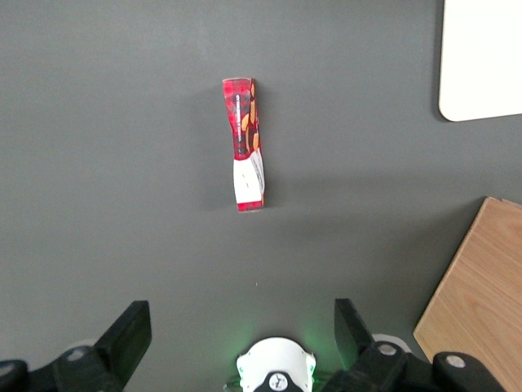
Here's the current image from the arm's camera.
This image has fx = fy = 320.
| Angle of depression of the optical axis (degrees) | 72 |
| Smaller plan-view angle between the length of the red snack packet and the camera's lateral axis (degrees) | 85 |
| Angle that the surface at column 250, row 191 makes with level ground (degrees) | 2 |
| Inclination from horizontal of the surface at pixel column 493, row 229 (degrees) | 88 |
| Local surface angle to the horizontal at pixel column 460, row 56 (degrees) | 1 |
